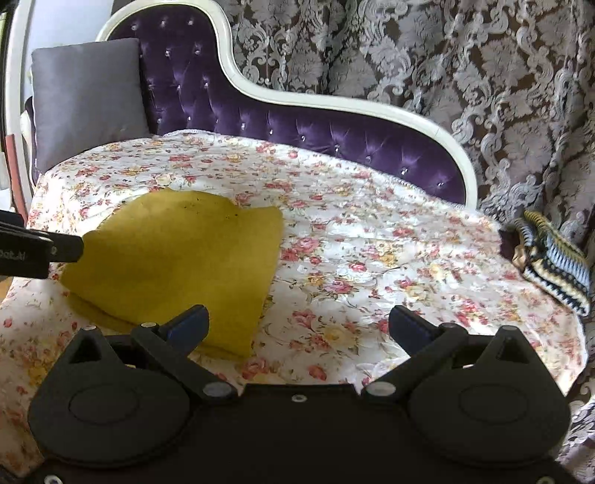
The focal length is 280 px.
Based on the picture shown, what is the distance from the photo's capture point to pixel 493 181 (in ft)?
1.995

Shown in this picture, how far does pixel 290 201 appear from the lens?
45.9cm

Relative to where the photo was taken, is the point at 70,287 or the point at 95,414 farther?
the point at 70,287

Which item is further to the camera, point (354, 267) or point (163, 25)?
point (163, 25)

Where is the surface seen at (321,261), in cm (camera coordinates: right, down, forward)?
(2.5, 2.0, 33.1)

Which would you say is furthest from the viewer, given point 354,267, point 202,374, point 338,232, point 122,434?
point 338,232

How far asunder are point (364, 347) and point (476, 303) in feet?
0.731

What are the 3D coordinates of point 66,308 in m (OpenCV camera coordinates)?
(-0.223, 0.061, 0.188)

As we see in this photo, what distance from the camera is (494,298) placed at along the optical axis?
1.152 feet

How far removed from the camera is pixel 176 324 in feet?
0.319

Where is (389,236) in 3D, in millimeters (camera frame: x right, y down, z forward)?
(144, -13, 436)

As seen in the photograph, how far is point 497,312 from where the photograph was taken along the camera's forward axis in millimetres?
324

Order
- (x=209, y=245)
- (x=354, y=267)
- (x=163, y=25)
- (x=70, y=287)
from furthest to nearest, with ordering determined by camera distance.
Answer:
(x=163, y=25) > (x=354, y=267) > (x=209, y=245) > (x=70, y=287)

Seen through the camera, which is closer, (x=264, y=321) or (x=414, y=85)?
(x=264, y=321)

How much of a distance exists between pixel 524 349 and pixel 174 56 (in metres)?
0.979

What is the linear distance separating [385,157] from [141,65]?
80.6cm

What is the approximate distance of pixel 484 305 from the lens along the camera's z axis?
331mm

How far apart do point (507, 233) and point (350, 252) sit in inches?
20.64

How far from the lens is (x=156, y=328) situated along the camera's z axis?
87 millimetres

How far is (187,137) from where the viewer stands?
69.1 centimetres

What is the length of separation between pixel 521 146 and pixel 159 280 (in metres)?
0.804

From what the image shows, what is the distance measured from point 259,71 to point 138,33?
1.482 feet

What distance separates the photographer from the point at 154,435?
1.49 inches
